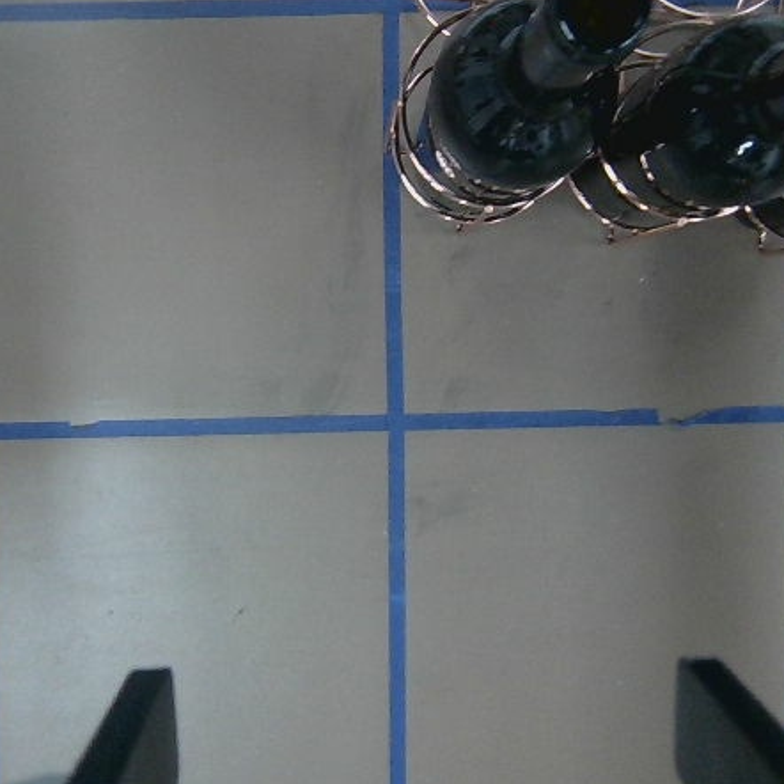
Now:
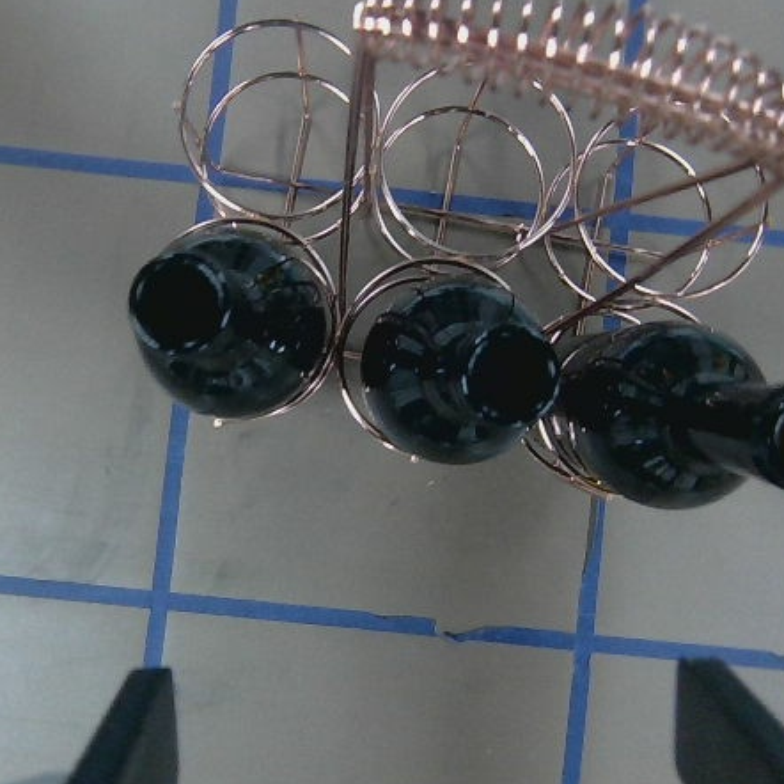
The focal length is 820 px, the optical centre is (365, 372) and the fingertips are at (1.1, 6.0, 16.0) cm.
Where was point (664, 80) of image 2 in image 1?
out of view
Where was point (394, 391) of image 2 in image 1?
[694, 135]
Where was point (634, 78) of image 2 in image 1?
out of view
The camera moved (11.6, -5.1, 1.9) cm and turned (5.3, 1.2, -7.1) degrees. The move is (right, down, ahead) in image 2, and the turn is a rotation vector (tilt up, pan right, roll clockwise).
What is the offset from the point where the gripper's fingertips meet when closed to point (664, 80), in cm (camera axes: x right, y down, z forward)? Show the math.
Match in image 1: out of view, so can't triangulate
Estimated depth ≈ 16.0 cm
Right of the camera = (x − centre x) × depth ÷ focal length = (664 − 365) × 16.0 ÷ 820 = 5.8 cm
Down from the camera = (y − centre y) × depth ÷ focal length = (80 − 372) × 16.0 ÷ 820 = -5.7 cm
From the fingertips = (right, down, depth) − fingertips = (5.8, -5.7, 16.0) − (1.1, 6.0, 16.0) = (4.7, -11.7, 0.0) cm
Would closing now pinch that exact spot? no
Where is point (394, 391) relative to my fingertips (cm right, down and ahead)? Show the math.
Match in image 1: (694, 135)
Lens distortion: small
With the camera's turn undone = (694, 135) rotated by (-5.3, -1.2, 7.1) degrees = (689, 257)
Parallax in x = 689 − 394 = 295 px
Pixels from centre = 689 − 365 = 324 px
Depth = (focal length × move right − pixels from centre × move ahead) ÷ parallax = (820 × 11.6 − 324 × 1.9) ÷ 295 = (9512 − 615.6) ÷ 295 = 8896.4 ÷ 295 = 30.2 cm
Right of the camera = (x − centre x) × depth ÷ focal length = (394 − 365) × 30.2 ÷ 820 = 1.1 cm
Down from the camera = (y − centre y) × depth ÷ focal length = (391 − 372) × 30.2 ÷ 820 = 0.7 cm
From the fingertips = (right, down, depth) − fingertips = (1.1, 0.7, 30.2) − (1.1, 6.0, 16.0) = (0.0, -5.3, 14.2) cm
Would closing now pinch that exact spot? no
